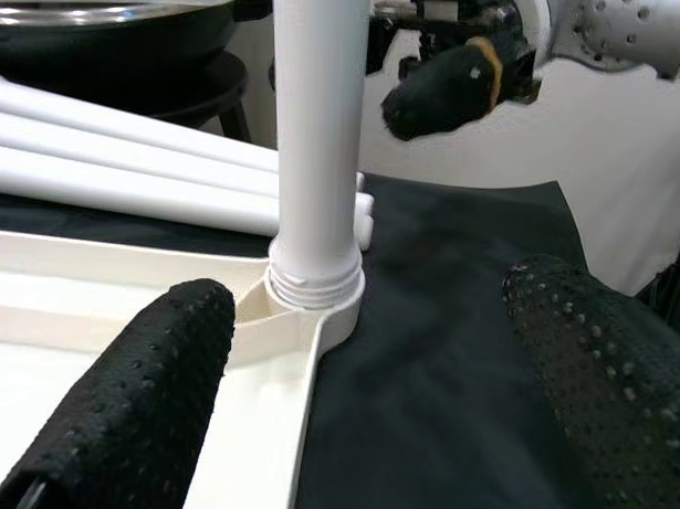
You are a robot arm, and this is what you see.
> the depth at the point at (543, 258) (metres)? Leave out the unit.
0.100
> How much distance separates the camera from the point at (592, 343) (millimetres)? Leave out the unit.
73
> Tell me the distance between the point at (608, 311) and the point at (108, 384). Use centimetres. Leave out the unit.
7.9
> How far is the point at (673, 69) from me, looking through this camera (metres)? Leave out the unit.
0.242
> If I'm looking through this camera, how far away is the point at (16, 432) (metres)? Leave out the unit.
0.216
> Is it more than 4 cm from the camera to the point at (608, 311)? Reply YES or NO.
YES.
